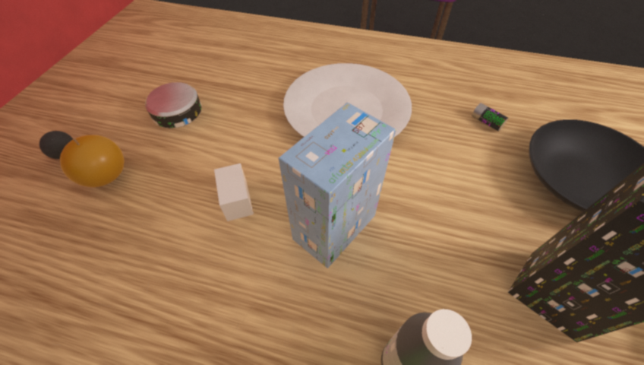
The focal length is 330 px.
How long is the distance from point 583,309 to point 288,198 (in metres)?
0.311

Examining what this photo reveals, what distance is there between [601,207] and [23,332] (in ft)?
1.987

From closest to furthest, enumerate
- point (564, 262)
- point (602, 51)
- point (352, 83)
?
point (564, 262) < point (352, 83) < point (602, 51)

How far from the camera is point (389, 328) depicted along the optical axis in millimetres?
369

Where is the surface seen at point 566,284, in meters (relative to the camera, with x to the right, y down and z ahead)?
(0.237, 0.098, 0.319)

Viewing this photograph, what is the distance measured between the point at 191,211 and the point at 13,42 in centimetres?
48.3

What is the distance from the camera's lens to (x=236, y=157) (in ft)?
1.694

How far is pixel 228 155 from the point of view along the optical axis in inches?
20.44

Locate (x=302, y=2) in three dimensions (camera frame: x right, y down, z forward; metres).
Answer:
(-0.139, -1.287, 2.354)

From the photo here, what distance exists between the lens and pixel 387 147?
328 millimetres

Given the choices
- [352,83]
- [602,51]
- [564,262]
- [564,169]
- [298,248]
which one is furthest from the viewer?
[602,51]

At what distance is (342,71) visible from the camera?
0.620m

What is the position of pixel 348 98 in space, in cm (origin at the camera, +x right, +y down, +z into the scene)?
(4.9, -15.1, 59.1)

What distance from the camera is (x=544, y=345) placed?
358mm

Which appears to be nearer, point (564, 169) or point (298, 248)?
point (298, 248)

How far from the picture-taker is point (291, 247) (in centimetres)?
42.7

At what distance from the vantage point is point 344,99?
58.9 centimetres

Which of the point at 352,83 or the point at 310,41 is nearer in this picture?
the point at 352,83

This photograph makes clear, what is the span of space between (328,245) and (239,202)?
0.457ft

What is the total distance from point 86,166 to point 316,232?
0.325 meters

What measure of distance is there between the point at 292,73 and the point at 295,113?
0.132 m

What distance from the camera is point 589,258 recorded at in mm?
283

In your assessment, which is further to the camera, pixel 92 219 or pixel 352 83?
pixel 352 83
